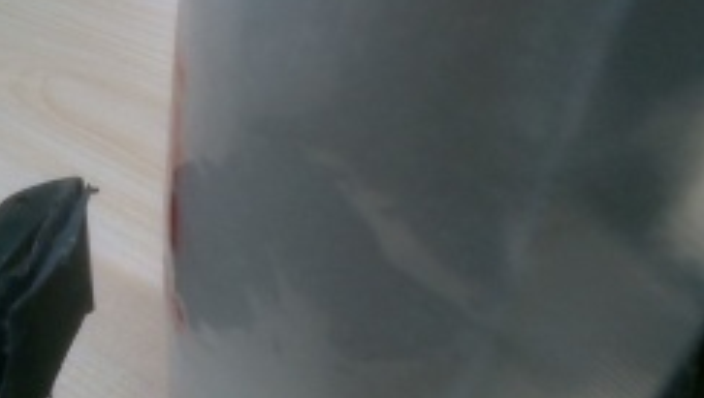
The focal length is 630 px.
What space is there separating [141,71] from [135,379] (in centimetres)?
16.4

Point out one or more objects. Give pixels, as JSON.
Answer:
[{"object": "pouch", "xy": [423, 184]}]

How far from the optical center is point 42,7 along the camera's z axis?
0.31 meters

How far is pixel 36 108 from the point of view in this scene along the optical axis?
240 mm

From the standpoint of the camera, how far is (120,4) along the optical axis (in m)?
0.33

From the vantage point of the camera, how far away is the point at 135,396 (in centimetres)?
15.1

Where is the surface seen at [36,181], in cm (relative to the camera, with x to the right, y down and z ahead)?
(-11.0, -0.6, 20.7)

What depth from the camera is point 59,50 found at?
0.28 metres

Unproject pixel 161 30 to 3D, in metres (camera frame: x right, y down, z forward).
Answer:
(-0.097, -0.086, 0.309)

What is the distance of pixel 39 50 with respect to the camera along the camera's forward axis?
0.907 ft

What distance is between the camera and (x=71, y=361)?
0.509 ft

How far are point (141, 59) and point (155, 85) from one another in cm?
2.6

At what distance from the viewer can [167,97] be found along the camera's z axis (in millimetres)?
261
